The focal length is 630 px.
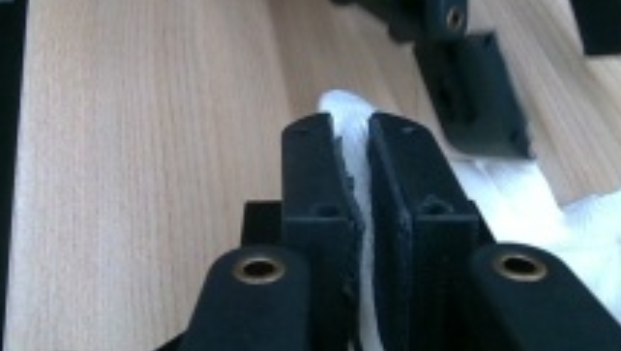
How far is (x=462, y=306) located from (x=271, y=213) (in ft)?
0.101

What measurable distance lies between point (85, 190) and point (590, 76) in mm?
192

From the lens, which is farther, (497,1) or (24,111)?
(497,1)

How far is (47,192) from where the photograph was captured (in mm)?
175

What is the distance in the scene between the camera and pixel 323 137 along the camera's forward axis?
0.310ft

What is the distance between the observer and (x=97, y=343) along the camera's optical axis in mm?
160

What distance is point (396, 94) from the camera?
0.726ft

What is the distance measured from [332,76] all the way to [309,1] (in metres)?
0.036

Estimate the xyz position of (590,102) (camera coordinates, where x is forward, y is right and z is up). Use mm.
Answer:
(240, 107, 28)

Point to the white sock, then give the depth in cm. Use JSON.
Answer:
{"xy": [616, 245], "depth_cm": 17.5}

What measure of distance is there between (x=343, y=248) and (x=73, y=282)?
113 mm

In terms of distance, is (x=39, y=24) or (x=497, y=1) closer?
(x=39, y=24)

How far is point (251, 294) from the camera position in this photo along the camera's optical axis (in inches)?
2.59

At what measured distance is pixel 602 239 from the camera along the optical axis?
0.580 ft

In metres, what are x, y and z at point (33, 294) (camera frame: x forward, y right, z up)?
(0.162, -0.070, -0.030)

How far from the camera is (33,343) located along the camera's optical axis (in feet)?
0.513

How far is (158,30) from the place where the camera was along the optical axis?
21.2 centimetres
